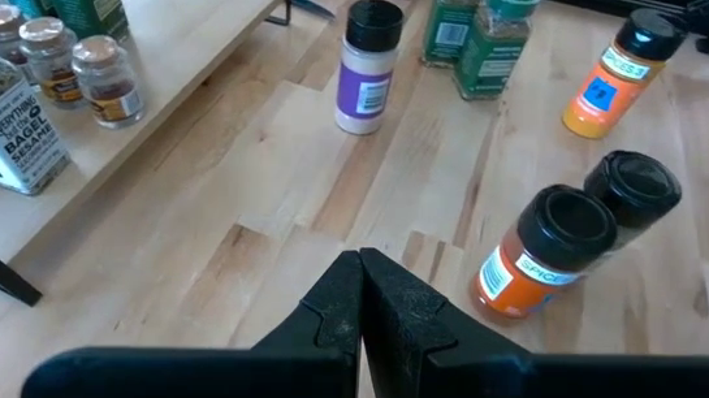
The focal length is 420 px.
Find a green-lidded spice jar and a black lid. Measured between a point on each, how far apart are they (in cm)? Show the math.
Green-lidded spice jar: at (501, 29), depth ≈ 38.0 cm
Black lid: at (377, 17), depth ≈ 32.7 cm
Offset in the image plane ≈ 12.1 cm
Depth offset = 38.0 − 32.7 = 5.3 cm
Distance = √(offset in the image plane² + depth offset²) = √(12.1² + 5.3²) = 13.2 cm
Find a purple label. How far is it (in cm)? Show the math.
Pixel: (362, 89)
Opposite edges: (338, 88), (385, 97)
Size in the image = √((385 − 338)² + (97 − 88)²) = 48 px
True size ≈ 4.3 cm
Distance from the camera = focal length × true size / size in the image = 420 × 4.3 / 48 = 37.6 cm
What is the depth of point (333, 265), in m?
0.09
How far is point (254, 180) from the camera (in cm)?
36.5
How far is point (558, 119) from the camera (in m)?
0.44
